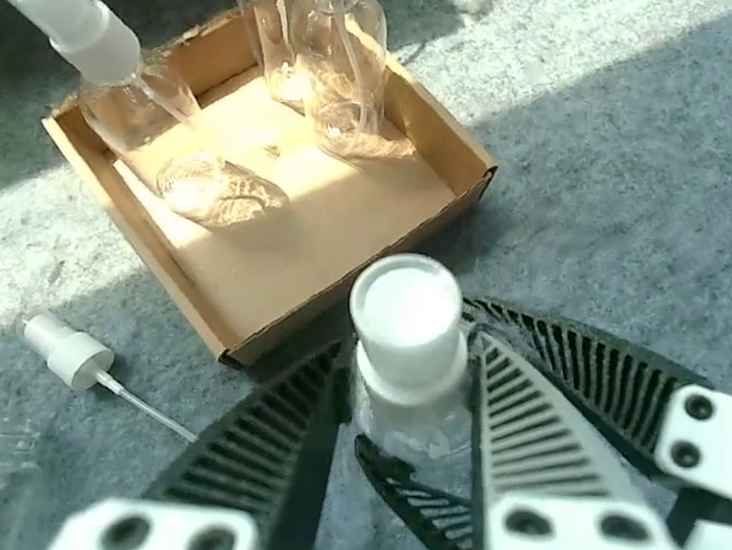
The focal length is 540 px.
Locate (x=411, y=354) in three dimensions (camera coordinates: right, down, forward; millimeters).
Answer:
(8, 15, 99)

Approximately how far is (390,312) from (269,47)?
0.238 metres

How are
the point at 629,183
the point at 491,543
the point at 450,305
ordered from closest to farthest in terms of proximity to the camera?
the point at 491,543 → the point at 450,305 → the point at 629,183

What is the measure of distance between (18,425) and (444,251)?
21.5 cm

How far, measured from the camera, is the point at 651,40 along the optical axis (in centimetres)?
30.6

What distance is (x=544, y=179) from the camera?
28.2 cm

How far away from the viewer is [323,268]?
269mm

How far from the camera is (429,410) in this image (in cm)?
11.8

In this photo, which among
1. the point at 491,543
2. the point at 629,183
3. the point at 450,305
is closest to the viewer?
the point at 491,543

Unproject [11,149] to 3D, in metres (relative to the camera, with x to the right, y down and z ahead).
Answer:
(-0.187, -0.066, 0.288)

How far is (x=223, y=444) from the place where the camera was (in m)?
0.096

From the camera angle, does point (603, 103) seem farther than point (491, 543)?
Yes

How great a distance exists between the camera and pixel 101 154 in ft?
0.930

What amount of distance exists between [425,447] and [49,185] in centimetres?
25.1

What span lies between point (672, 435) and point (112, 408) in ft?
0.749

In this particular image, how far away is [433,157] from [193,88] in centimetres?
13.4

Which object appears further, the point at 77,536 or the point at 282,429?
the point at 282,429

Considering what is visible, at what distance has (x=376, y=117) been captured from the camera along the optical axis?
0.287 meters

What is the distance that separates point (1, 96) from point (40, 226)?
83 millimetres

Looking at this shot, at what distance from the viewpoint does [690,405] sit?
121mm

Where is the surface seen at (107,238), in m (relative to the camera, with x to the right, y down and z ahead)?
(-0.130, -0.018, 0.274)

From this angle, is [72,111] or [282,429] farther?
[72,111]

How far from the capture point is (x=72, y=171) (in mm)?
284
